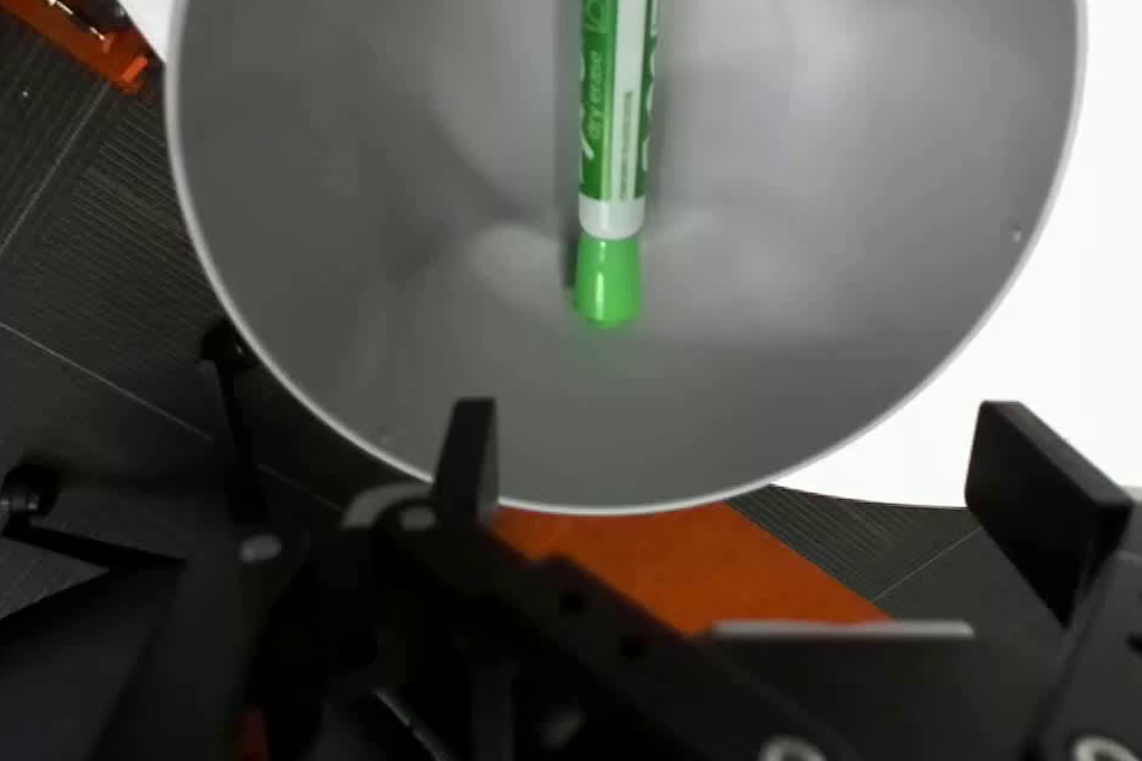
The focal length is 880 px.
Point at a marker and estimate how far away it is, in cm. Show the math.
Pixel: (620, 102)
Endpoints: (579, 111), (650, 113)
Apparent size = √((650 − 579)² + (113 − 111)²) = 71 px
Actual size ≈ 1.7 cm
Distance = focal length × actual size ÷ apparent size = 880 × 1.7 ÷ 71 = 21.1 cm
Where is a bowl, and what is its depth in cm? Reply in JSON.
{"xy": [332, 200], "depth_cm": 20.5}
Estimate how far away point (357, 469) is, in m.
1.258
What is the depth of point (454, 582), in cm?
9.8
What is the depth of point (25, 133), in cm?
99.7
